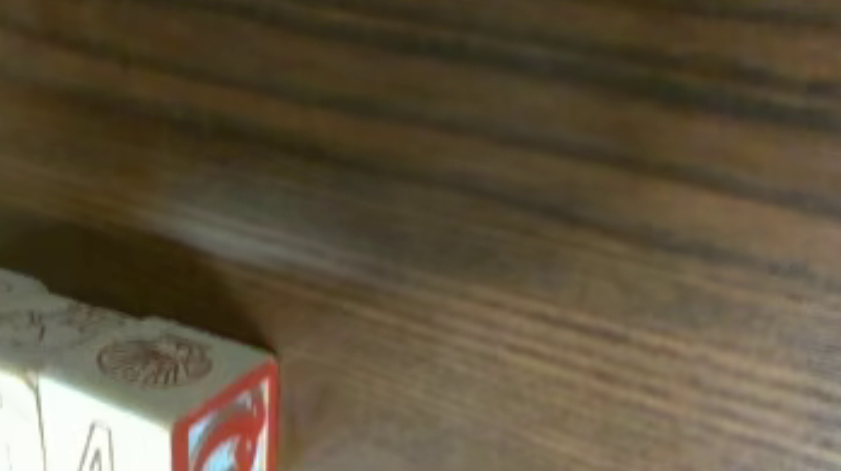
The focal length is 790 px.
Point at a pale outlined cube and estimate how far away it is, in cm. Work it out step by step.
Location: (163, 390)
Endpoints: (47, 443), (276, 443)
Span in pixels = 276 − 47 = 229 px
True span ≈ 4.1 cm
Depth = focal length × true span / span in pixels = 790 × 4.1 / 229 = 14.1 cm
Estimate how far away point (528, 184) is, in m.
0.115
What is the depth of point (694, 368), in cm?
11.0
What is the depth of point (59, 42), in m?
0.155
